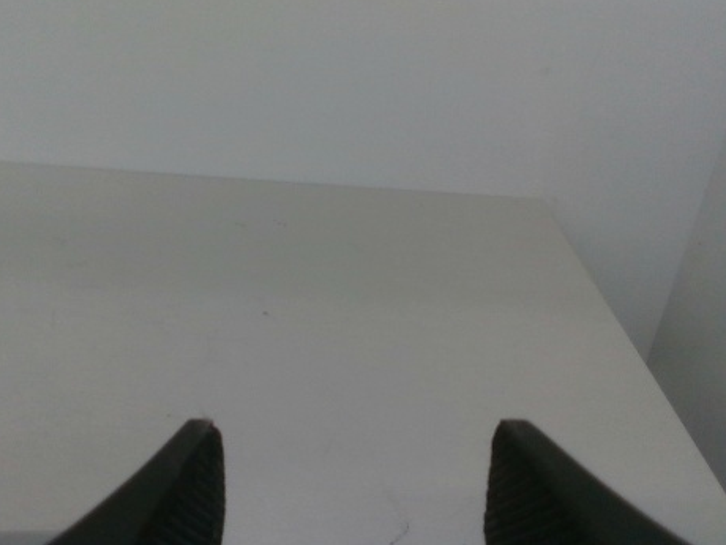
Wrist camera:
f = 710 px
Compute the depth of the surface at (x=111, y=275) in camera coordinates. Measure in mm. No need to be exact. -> 455 millimeters
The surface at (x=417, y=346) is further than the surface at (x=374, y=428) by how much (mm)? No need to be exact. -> 67 millimeters
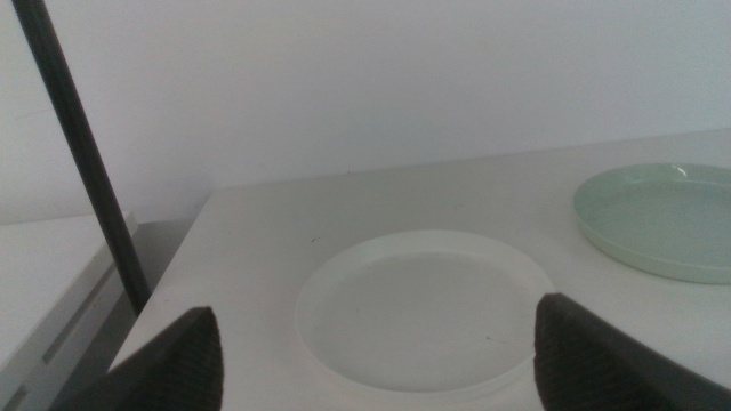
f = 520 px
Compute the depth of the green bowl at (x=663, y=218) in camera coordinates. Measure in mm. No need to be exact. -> 458 millimeters
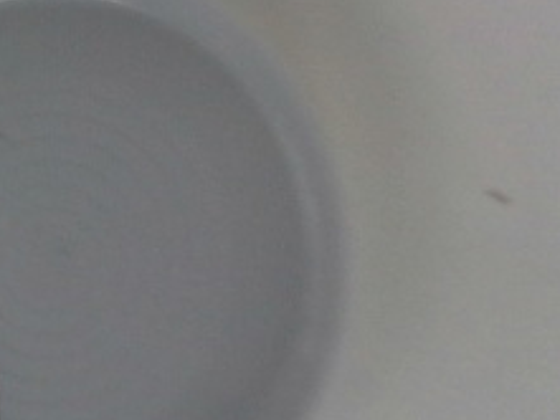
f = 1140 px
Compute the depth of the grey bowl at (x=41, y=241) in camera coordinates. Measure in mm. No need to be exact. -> 329 millimeters
